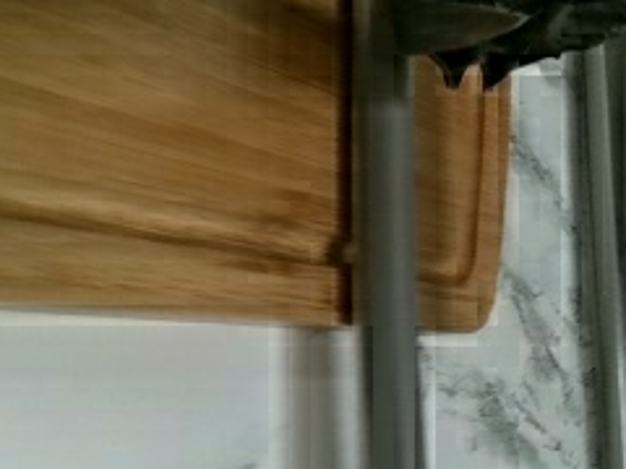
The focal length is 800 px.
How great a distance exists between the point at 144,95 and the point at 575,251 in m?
0.237

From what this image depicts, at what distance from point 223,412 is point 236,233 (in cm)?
4.7

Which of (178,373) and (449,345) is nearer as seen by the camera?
(178,373)

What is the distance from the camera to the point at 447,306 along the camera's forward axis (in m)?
0.241

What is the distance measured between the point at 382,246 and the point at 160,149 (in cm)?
6.1

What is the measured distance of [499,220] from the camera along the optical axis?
0.268 meters

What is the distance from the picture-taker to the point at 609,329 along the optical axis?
13.75 inches

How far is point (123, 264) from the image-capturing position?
16.3cm

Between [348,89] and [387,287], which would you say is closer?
[387,287]

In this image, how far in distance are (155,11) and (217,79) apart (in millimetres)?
21

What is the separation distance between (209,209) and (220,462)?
0.064m

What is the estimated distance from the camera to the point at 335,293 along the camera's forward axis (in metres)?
0.206

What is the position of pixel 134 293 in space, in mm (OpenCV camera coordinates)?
(-36, 12, 164)

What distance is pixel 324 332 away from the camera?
0.229 metres

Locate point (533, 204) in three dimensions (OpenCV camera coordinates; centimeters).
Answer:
(9.1, -1.2, 32.8)

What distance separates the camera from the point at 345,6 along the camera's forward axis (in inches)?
8.72

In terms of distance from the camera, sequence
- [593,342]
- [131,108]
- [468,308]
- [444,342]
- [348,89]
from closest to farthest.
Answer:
1. [131,108]
2. [348,89]
3. [468,308]
4. [444,342]
5. [593,342]

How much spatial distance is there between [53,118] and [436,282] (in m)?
0.126

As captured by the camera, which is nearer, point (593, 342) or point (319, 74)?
point (319, 74)

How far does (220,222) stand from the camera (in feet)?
0.597

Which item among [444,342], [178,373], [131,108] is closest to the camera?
[131,108]

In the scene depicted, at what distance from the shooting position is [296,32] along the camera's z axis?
0.675 feet

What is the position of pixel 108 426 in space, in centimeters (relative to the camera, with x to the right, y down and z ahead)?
(-4.4, 4.2, 17.8)
